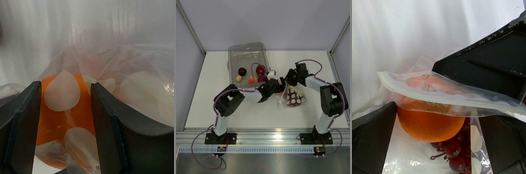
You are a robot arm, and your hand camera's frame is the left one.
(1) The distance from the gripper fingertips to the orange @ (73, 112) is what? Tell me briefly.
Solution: About 20 millimetres.
